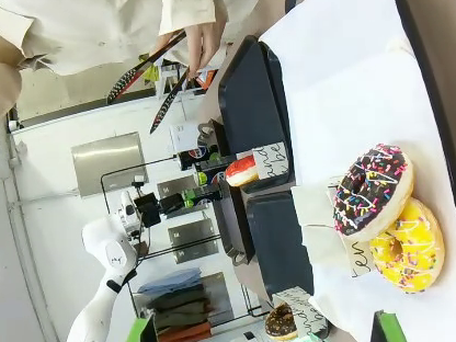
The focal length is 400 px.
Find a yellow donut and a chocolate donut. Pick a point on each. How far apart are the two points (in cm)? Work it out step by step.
Yellow donut: pixel (409, 250), depth ≈ 33.5 cm
Chocolate donut: pixel (375, 190), depth ≈ 31.5 cm
Offset in the image plane ≈ 6.5 cm
Depth offset = 33.5 - 31.5 = 2.0 cm
Straight-line distance = sqrt(offset in the image plane^2 + depth offset^2) = sqrt(6.5^2 + 2.0^2) = 6.8 cm
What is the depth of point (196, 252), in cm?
462.0
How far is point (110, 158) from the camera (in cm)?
442.4
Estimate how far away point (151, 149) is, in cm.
456.7
